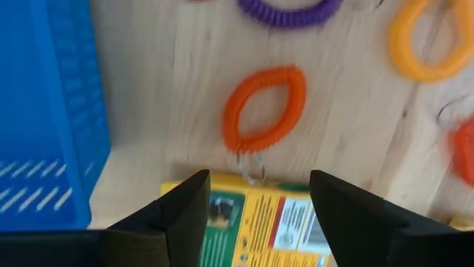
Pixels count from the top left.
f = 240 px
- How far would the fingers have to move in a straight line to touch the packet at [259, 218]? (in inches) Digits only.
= 2.2
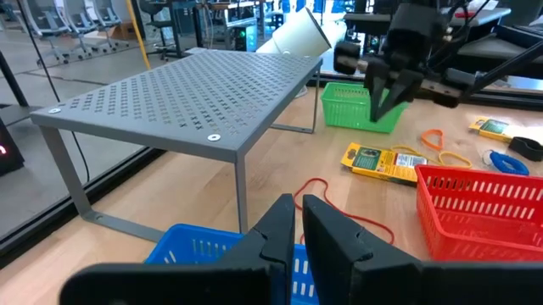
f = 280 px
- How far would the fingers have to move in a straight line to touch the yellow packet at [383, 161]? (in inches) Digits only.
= 13.2
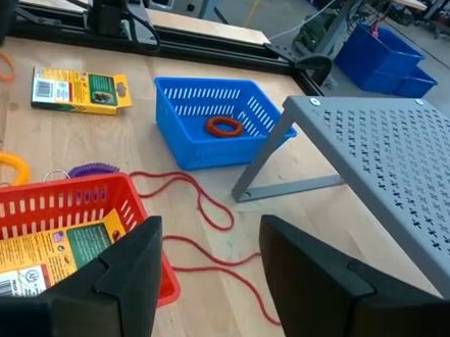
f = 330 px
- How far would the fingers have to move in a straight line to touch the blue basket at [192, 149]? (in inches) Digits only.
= 9.5
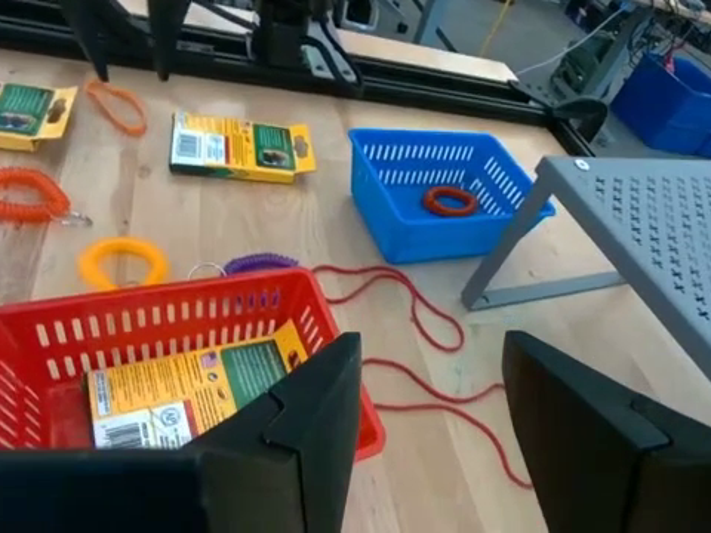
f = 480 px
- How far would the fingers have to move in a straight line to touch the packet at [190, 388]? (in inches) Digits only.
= 7.4
